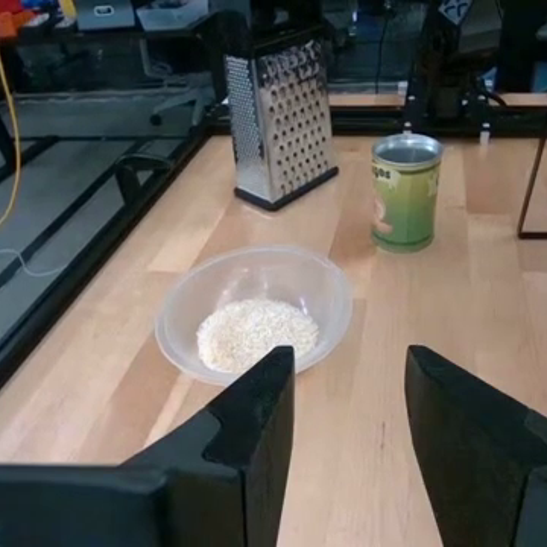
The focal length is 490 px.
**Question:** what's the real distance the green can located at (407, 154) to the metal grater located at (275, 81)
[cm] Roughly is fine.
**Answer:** 17 cm

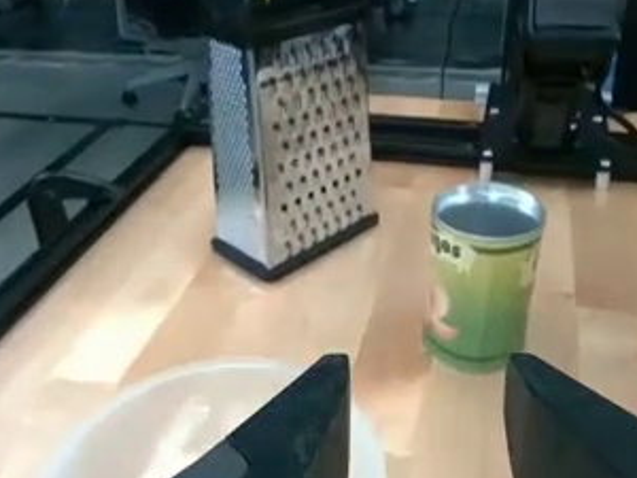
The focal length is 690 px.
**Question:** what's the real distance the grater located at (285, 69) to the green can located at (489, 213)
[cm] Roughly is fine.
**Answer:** 17 cm

